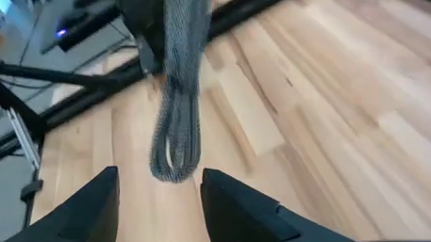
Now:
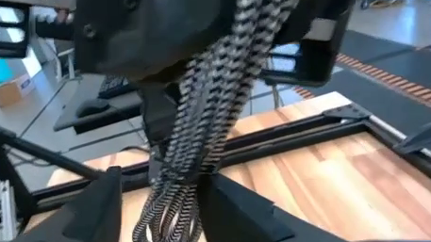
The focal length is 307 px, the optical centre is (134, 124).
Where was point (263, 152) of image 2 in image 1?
[246, 13]
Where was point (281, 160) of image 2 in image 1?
[265, 18]
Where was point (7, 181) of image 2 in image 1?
[11, 108]
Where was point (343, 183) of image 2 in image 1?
[326, 21]
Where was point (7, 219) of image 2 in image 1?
[25, 143]
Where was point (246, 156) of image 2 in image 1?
[230, 22]
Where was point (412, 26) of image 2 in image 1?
out of view
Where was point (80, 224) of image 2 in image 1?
on the gripper
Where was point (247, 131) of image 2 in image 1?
out of view
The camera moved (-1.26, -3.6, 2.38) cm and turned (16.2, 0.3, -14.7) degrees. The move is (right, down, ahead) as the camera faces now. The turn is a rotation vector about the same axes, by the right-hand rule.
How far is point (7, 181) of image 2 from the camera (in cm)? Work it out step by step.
Same point in image 1: (11, 108)
Lens distortion: small
Without the rotation = (11, 108) rotated by (-16.2, -0.3, 14.7) degrees = (5, 163)
Parallax in y = 163 − 181 = -18 px
Pixels from centre = 163 − 124 = 39 px
Depth = (focal length × move down − pixels from centre × move ahead) ÷ parallax = (307 × (-3.6) − 39 × 2.38) ÷ (-18) = (-1105.2 − 92.82) ÷ (-18) = -1198.02 ÷ (-18) = 66.6 cm
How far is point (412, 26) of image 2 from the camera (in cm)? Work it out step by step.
Same point in image 1: out of view, so can't triangulate
Depth by eye ≈ 298.6 cm
